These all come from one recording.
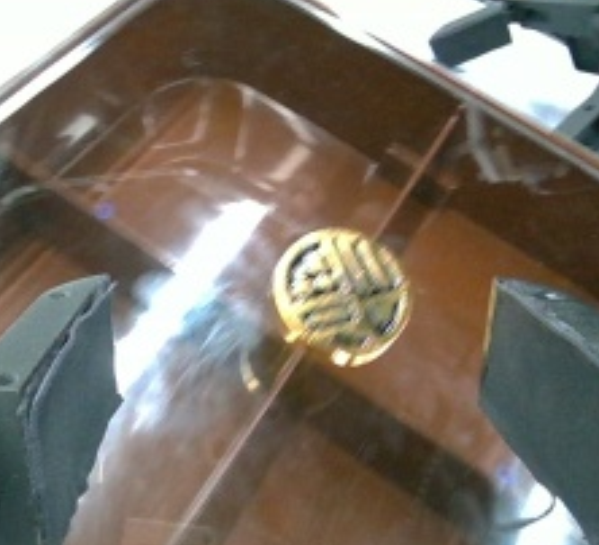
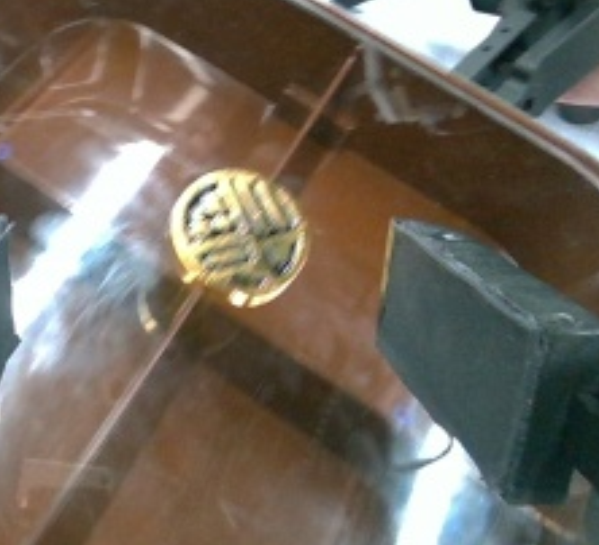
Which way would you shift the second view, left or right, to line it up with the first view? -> right
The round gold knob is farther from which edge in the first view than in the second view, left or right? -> left
